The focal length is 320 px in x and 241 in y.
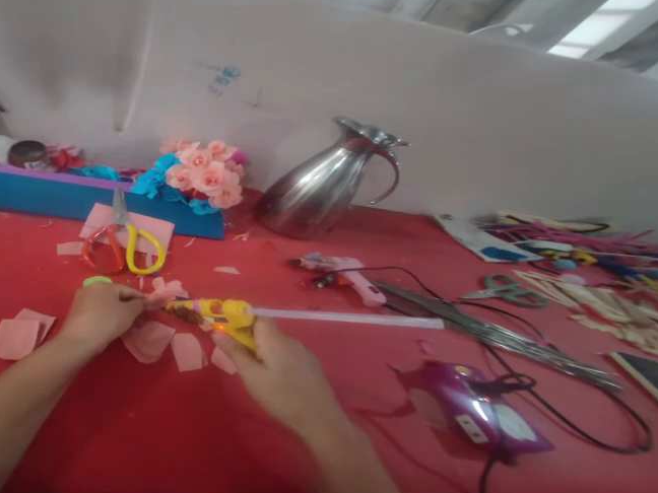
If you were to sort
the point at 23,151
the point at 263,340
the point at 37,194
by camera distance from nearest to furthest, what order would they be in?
the point at 263,340
the point at 37,194
the point at 23,151

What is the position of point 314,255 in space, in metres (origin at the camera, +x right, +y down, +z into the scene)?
(-0.018, 0.020, 0.601)

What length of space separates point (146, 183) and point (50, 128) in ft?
0.807

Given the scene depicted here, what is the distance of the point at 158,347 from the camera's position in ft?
1.050

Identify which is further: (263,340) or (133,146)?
(133,146)

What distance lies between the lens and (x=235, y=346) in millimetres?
315

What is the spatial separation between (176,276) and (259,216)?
0.274 m

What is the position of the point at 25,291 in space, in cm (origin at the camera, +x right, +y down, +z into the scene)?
(-30.9, 7.9, 26.5)

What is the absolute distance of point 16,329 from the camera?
22.5 centimetres

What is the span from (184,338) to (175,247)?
18.7 cm

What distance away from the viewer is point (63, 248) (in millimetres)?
334

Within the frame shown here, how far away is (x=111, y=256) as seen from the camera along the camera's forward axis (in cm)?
36.9

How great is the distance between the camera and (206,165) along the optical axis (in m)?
0.484

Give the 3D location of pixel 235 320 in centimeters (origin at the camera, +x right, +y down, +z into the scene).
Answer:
(-7.3, 9.0, 30.3)

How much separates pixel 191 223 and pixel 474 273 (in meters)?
0.580

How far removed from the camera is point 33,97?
1.201ft

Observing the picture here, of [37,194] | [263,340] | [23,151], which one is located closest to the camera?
[263,340]

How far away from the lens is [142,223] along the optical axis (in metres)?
0.439

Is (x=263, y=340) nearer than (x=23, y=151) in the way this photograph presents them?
Yes

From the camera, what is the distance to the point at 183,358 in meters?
0.331

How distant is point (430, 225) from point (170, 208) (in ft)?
2.191

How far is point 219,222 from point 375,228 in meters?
0.388
